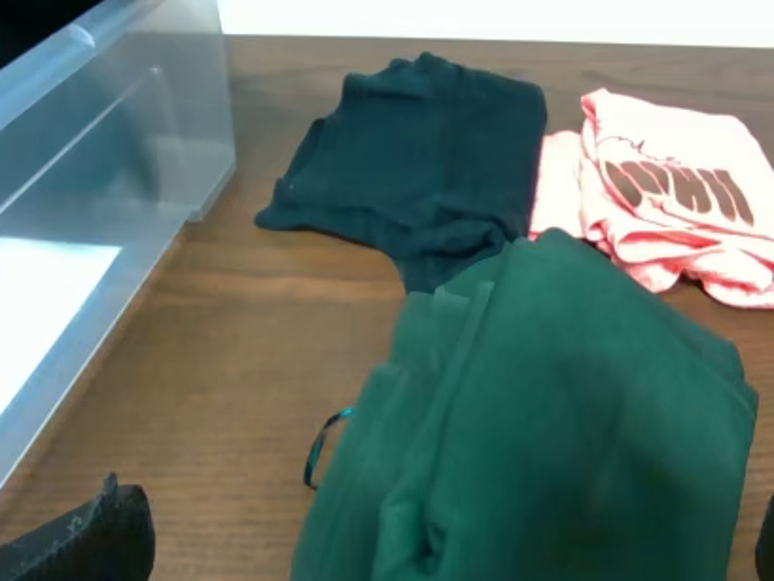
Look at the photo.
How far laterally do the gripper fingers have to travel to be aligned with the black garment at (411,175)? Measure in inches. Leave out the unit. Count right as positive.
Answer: -1.1
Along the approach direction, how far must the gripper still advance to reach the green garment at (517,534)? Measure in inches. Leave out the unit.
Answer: 2.3
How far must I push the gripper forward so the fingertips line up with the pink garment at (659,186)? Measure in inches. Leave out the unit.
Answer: 9.9
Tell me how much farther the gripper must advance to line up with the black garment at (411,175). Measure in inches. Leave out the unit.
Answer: 11.6
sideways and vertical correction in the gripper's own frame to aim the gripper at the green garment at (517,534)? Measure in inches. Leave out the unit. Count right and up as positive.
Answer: 0.7, -2.1
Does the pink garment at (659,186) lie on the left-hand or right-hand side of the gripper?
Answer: right
